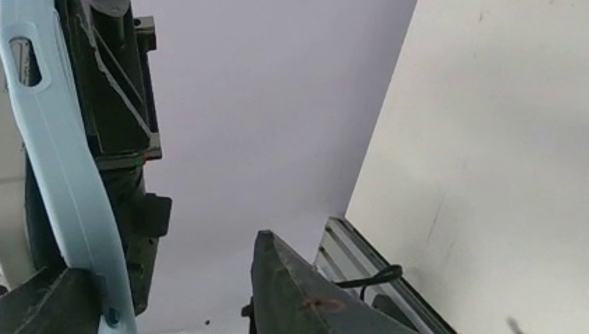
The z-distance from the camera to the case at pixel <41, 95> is 0.124 metres.
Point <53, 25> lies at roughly 0.145 metres from the camera.
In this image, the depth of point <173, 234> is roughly 0.789 metres.
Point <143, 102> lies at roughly 0.277 metres from the camera.
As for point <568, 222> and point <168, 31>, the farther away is point <168, 31>.
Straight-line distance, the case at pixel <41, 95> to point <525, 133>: 0.430 metres.
